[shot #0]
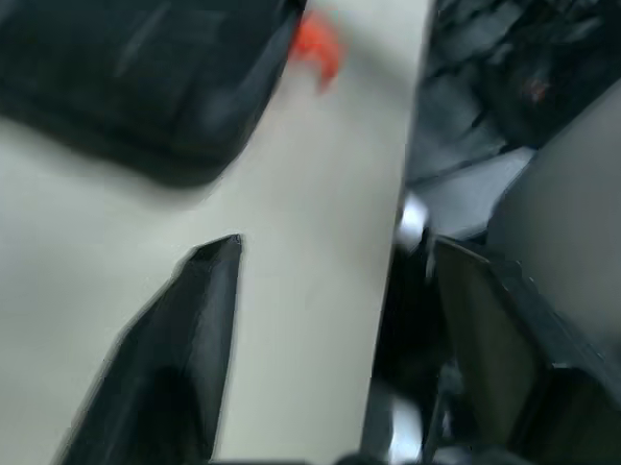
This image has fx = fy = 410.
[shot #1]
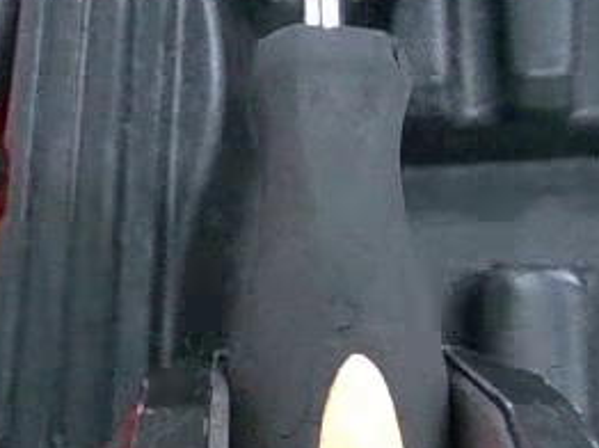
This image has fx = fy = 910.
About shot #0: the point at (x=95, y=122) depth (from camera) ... 17.9 cm
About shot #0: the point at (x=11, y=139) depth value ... 17.1 cm
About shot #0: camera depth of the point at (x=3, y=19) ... 16.4 cm
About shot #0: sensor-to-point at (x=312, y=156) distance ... 27.0 cm
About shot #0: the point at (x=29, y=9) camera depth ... 16.9 cm
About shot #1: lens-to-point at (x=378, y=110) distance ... 9.3 cm
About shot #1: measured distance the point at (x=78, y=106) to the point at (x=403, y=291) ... 4.8 cm
